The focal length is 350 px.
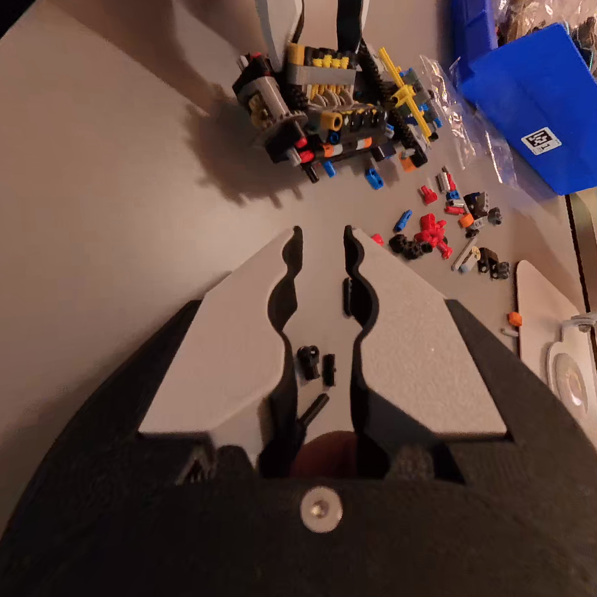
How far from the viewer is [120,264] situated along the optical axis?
0.461 feet

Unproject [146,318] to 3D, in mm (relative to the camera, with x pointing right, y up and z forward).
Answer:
(-57, -6, 142)

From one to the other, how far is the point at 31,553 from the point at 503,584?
62mm

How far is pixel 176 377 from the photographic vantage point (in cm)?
7.7

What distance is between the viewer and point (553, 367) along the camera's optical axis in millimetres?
326

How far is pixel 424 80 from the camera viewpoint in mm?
314

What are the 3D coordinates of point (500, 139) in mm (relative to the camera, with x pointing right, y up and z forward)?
(222, 175, 353)

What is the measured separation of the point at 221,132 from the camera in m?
0.176

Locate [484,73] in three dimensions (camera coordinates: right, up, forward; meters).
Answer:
(0.189, 0.228, 0.322)

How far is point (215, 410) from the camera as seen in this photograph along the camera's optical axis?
2.76 inches

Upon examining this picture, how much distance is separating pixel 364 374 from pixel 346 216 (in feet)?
0.520

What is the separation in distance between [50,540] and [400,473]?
0.167 feet

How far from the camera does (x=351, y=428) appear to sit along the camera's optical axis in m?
0.188

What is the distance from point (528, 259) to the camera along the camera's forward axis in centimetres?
36.9

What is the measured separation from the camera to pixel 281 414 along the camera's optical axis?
0.254 ft
